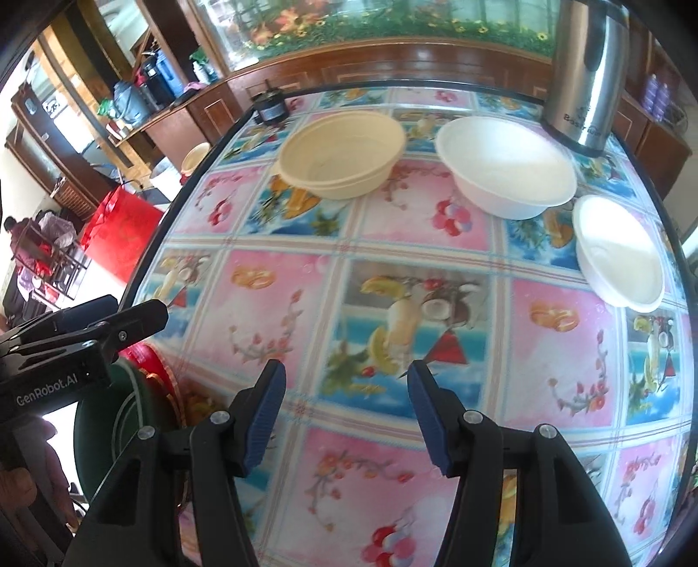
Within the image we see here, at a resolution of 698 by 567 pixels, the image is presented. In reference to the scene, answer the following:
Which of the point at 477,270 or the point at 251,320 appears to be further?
the point at 251,320

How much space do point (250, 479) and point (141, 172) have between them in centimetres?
228.1

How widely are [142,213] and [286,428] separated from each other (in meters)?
0.66

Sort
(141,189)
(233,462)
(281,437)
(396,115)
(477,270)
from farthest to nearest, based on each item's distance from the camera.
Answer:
(141,189) > (396,115) > (477,270) > (281,437) > (233,462)

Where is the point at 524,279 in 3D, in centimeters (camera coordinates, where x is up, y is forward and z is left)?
(1.4, 19.8, -15.6)

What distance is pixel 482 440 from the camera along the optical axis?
6.3cm

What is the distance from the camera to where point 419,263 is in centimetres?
22.7

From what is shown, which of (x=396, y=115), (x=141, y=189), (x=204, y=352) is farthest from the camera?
(x=141, y=189)

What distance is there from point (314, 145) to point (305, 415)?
0.988 feet

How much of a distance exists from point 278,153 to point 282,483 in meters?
0.41

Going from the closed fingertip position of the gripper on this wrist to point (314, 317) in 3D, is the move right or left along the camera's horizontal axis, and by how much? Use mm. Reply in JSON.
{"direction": "left", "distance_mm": 28}

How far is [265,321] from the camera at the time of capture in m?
0.24

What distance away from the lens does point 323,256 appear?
0.824 feet

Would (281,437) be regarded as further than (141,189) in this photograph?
No

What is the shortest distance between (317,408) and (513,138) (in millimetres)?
346

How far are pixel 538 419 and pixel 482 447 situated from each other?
150 mm

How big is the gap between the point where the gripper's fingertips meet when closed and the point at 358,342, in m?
0.08

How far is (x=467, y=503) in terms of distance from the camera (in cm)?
4.3

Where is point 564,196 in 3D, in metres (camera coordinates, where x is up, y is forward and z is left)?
(0.089, 0.169, -0.194)

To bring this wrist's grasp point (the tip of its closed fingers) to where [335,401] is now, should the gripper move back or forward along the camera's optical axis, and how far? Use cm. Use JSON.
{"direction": "forward", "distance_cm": 6.4}

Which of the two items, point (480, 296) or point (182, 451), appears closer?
point (182, 451)

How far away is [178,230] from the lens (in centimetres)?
33.4

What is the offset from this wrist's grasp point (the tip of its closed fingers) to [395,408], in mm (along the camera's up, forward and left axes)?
(-45, 53, -35)

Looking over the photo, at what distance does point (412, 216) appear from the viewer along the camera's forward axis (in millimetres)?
251

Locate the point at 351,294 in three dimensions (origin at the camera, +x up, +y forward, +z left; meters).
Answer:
(0.001, 0.228, -0.004)

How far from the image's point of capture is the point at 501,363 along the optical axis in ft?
0.58

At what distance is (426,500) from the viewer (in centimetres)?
14.6
